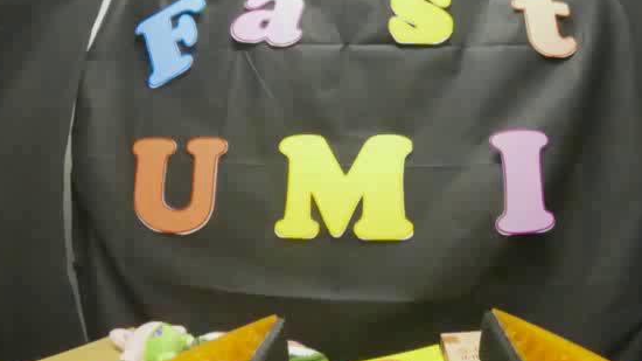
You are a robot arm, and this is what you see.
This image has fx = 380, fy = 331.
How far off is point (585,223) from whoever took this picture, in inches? The z-distance from the camera to point (585,223) is 33 inches.
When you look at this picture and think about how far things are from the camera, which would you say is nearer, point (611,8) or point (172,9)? Comparing how far point (611,8) and point (172,9) are from the camera, the nearer is point (611,8).
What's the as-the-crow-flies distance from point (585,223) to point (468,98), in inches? In the real scene, point (585,223) and point (468,98) are separated by 20 inches, point to point.
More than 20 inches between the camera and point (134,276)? yes
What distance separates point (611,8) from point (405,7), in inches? Straight-line distance, point (611,8) to point (405,7): 30 inches.
